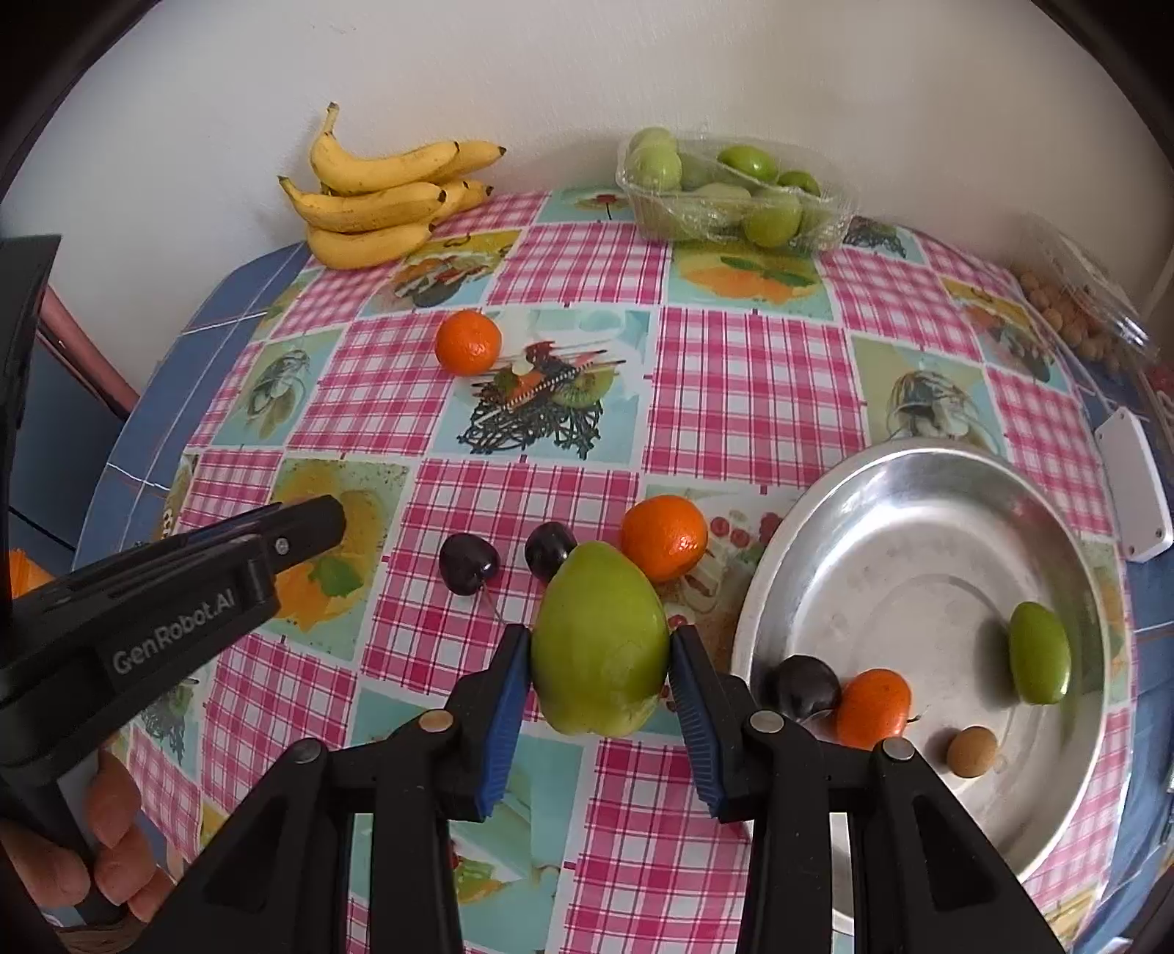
- the metal plate distance to camera: 0.188 m
- the green fruit breadth: 0.034 m
